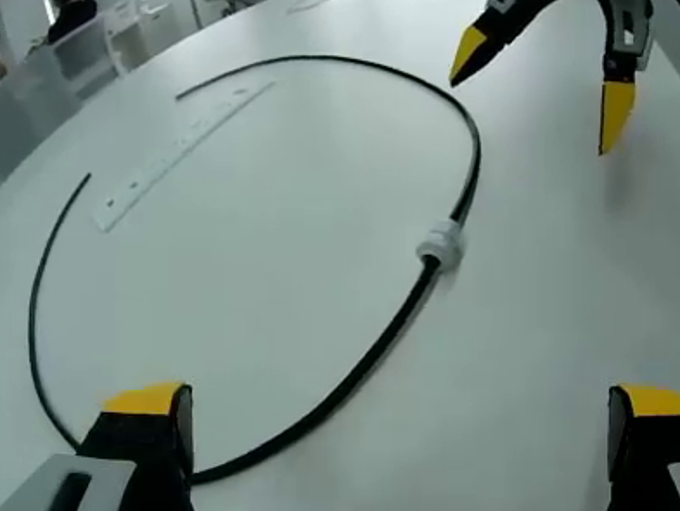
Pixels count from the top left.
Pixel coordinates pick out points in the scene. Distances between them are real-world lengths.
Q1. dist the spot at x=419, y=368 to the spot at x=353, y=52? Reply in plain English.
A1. The spot at x=419, y=368 and the spot at x=353, y=52 sit about 47.0 centimetres from each other.

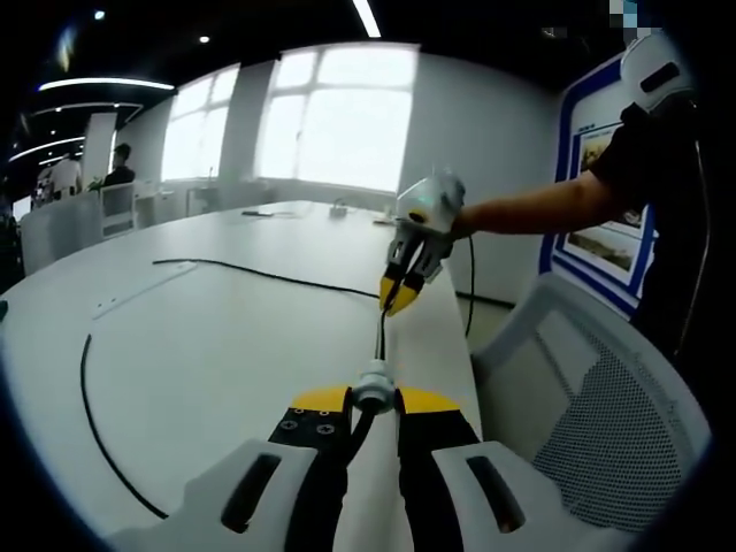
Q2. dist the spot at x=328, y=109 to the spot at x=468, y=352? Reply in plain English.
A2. The spot at x=328, y=109 and the spot at x=468, y=352 sit about 274.6 centimetres from each other.

